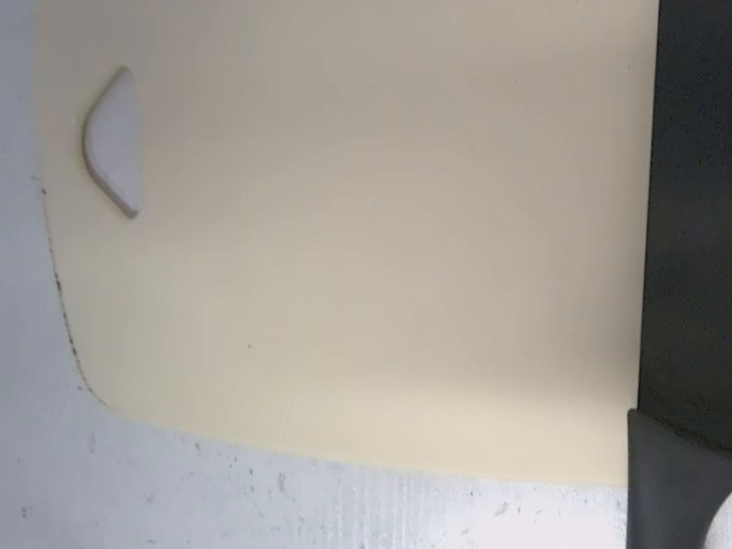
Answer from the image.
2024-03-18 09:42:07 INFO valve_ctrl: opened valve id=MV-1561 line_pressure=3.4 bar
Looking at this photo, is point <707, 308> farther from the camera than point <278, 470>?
No
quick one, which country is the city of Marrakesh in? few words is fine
It's in Morocco
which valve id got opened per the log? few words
Valve MV-1561
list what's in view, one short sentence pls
A cream cutting board on a pale, scuffed surface, with a black part along the right edge.
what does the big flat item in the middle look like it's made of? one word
Plastic
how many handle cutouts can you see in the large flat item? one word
One
